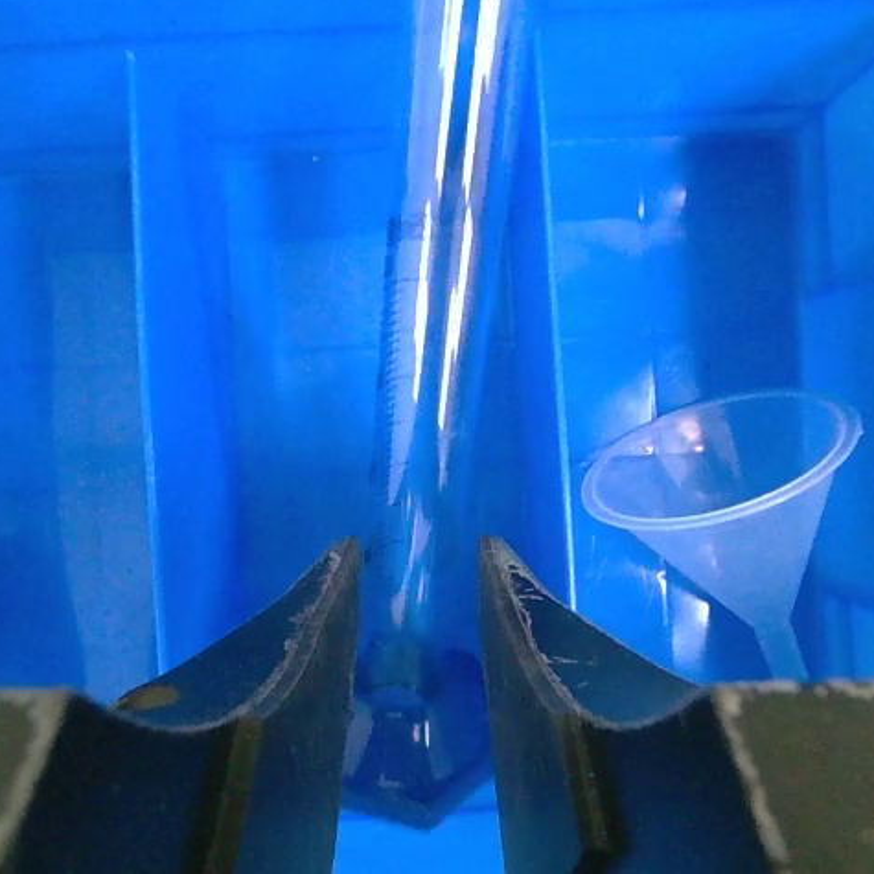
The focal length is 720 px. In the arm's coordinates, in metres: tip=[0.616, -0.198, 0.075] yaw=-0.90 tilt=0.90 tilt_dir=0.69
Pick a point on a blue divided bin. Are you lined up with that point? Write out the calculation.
Blue divided bin: at (118, 197)
Spot straight below the gripper: (427, 523)
Offset right in the picture ≈ -0.086 m
Offset up in the picture ≈ 0.083 m
Picture right, in the arm's axes = (cos(yaw), sin(yaw)) = (cos(-0.90), sin(-0.90)) = (0.622, -0.783)
Picture up, in the arm's axes = (-sin(yaw), cos(yaw)) = (0.783, 0.622)
Move = offset right · picture right + offset up · picture up = -0.086 · (0.622, -0.783) + 0.083 · (0.783, 0.622) = (0.011, 0.119) m
Target = tip + move = (0.616, -0.198) + (0.011, 0.119) = (0.627, -0.079) m
Distance to move = √(0.011² + 0.119²) = 0.120 m
Lined up (within 0.02 m)? 0.120 ≥ 0.02, so no
